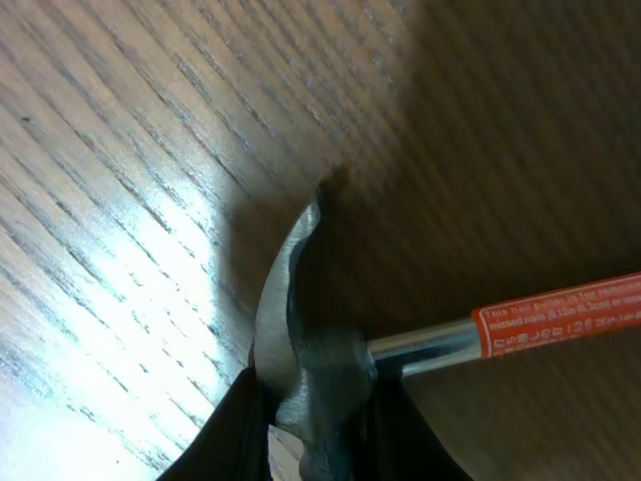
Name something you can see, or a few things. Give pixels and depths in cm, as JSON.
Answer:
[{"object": "orange label", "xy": [568, 317], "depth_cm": 8.2}]

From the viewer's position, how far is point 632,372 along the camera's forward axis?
9.9 centimetres

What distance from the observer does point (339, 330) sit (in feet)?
0.30

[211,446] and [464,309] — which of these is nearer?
[211,446]

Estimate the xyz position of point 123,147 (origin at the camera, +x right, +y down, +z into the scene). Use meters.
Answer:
(-0.038, -0.018, 0.083)

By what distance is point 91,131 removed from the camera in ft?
0.27

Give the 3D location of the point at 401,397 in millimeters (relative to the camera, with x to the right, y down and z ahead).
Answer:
(15, 28, 78)

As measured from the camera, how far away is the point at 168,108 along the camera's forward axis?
0.08 metres

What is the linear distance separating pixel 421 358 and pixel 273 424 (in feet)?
0.11

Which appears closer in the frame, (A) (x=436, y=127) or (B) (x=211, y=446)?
(B) (x=211, y=446)

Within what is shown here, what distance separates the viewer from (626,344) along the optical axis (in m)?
0.10

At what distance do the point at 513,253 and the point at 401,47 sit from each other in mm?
47

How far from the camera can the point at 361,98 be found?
0.08 meters

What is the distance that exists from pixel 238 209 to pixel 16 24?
51 millimetres

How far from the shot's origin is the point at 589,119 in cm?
8.3

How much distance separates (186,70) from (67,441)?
0.292 ft

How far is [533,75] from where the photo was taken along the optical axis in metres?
0.08
